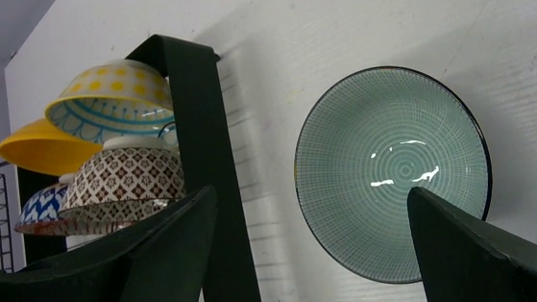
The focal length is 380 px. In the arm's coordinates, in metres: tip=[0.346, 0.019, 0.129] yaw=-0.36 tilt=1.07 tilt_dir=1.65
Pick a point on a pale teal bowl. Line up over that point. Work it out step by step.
Pale teal bowl: at (389, 132)
Where the gripper would land: (425, 184)
Gap right in the image ≈ -0.019 m
Gap up in the image ≈ 0.033 m
Image right, in the arm's axes = (cos(yaw), sin(yaw)) = (cos(-0.36), sin(-0.36)) = (0.936, -0.352)
Image up, in the arm's axes = (-sin(yaw), cos(yaw)) = (0.352, 0.936)
Move = gap right × image right + gap up × image up = -0.019 × (0.936, -0.352) + 0.033 × (0.352, 0.936) = (-0.006, 0.038) m
Target = tip + move = (0.346, 0.019) + (-0.006, 0.038) = (0.340, 0.057) m
Distance to move = √((-0.006)² + 0.038²) = 0.038 m
Lined up before the move (within 0.02 m)? 0.038 ≥ 0.02, so no
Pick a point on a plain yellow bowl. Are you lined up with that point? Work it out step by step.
Plain yellow bowl: at (39, 148)
Where the gripper would land: (425, 184)
Gap right in the image ≈ -0.373 m
Gap up in the image ≈ 0.031 m
Image right, in the arm's axes = (cos(yaw), sin(yaw)) = (cos(-0.36), sin(-0.36)) = (0.936, -0.352)
Image up, in the arm's axes = (-sin(yaw), cos(yaw)) = (0.352, 0.936)
Move = gap right × image right + gap up × image up = -0.373 × (0.936, -0.352) + 0.031 × (0.352, 0.936) = (-0.338, 0.160) m
Target = tip + move = (0.346, 0.019) + (-0.338, 0.160) = (0.008, 0.179) m
Distance to move = √((-0.338)² + 0.160²) = 0.374 m
Lined up (within 0.02 m)? 0.374 ≥ 0.02, so no
